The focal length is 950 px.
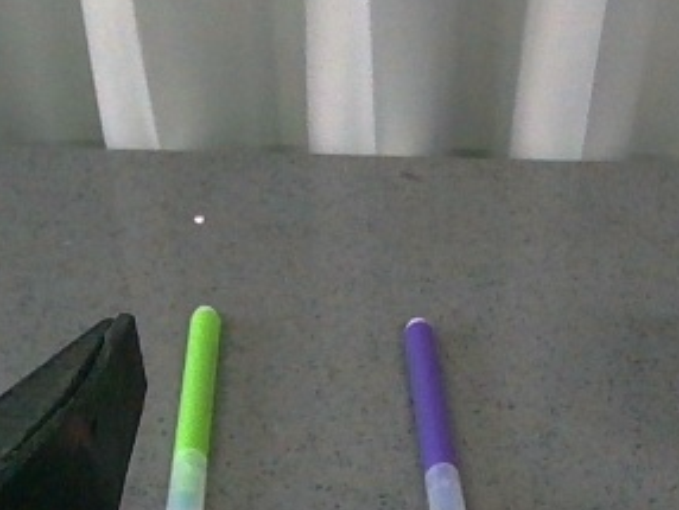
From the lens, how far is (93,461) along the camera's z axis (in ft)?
0.302

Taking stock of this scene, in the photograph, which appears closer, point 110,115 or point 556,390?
point 556,390

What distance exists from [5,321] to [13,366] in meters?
0.039

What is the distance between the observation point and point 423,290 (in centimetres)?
54.6

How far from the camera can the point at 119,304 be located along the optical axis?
543 millimetres

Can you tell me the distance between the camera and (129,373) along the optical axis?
0.102 m

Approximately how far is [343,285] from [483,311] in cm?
8.2

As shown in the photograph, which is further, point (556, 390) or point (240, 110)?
point (240, 110)

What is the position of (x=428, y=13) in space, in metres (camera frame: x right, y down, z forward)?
(0.058, -0.157, 0.603)

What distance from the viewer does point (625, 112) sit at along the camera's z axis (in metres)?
0.648

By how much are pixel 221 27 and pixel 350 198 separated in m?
0.149

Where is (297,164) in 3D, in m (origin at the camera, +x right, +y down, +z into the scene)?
(-0.028, -0.063, 0.662)

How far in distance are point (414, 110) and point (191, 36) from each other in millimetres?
158

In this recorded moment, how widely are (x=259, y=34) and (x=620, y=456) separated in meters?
0.382

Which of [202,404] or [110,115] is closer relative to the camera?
[202,404]

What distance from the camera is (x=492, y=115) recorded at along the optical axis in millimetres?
678

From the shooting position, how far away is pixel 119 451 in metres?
0.100

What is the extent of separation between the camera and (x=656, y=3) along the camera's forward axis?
1.985 feet

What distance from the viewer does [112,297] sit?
0.547 metres

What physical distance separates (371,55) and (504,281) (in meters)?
0.171

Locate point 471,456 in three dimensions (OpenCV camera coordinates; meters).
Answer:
(0.062, 0.093, 0.448)
